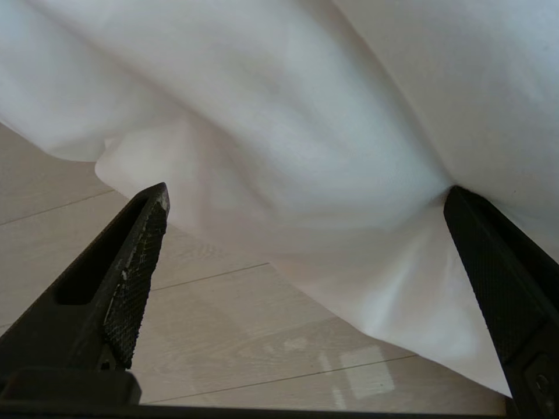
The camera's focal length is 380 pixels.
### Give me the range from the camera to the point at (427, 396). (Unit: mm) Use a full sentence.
The point at (427, 396) is at a depth of 589mm.

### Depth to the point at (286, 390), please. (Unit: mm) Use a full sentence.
Relative to the camera, the point at (286, 390) sits at a depth of 635mm.

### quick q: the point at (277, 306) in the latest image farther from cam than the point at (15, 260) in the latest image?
no

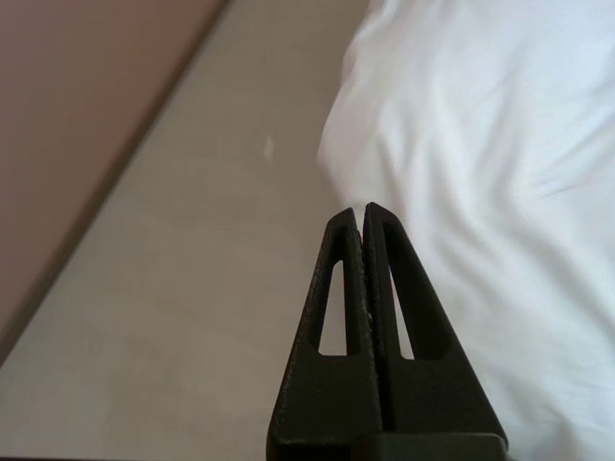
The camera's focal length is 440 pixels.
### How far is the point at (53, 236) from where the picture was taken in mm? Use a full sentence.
The distance between the lens and the point at (53, 236) is 1015mm.

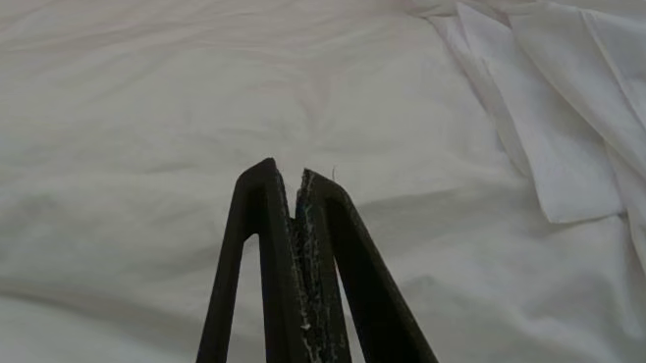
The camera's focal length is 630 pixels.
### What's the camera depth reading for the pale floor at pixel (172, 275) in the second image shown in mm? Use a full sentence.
The camera is separated from the pale floor at pixel (172, 275) in the second image shown by 981mm.

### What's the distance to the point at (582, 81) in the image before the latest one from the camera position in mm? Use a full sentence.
The distance from the camera to the point at (582, 81) in the image before the latest one comes out to 339mm.

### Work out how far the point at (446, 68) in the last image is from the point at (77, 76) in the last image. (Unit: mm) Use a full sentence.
Measured in 3D, the distance from the point at (446, 68) in the last image to the point at (77, 76) in the last image is 266mm.

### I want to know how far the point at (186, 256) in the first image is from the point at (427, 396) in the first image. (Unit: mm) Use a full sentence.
The Euclidean distance from the point at (186, 256) in the first image to the point at (427, 396) in the first image measures 450mm.

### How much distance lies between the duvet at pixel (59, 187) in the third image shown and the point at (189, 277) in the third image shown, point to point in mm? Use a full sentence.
The straight-line distance between the duvet at pixel (59, 187) in the third image shown and the point at (189, 277) in the third image shown is 102mm.

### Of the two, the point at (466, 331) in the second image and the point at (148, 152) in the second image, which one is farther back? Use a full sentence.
Ranking the point at (466, 331) in the second image and the point at (148, 152) in the second image by depth, the farther comes out as the point at (148, 152) in the second image.

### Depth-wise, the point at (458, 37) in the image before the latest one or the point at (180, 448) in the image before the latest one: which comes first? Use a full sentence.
Between the point at (180, 448) in the image before the latest one and the point at (458, 37) in the image before the latest one, the nearer to the camera turns out to be the point at (458, 37) in the image before the latest one.

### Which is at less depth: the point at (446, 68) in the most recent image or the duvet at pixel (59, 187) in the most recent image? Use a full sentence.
Of the point at (446, 68) in the most recent image and the duvet at pixel (59, 187) in the most recent image, the one in front from the camera's view is the duvet at pixel (59, 187) in the most recent image.

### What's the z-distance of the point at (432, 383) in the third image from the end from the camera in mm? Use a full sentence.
The distance from the camera to the point at (432, 383) in the third image from the end comes out to 586mm.

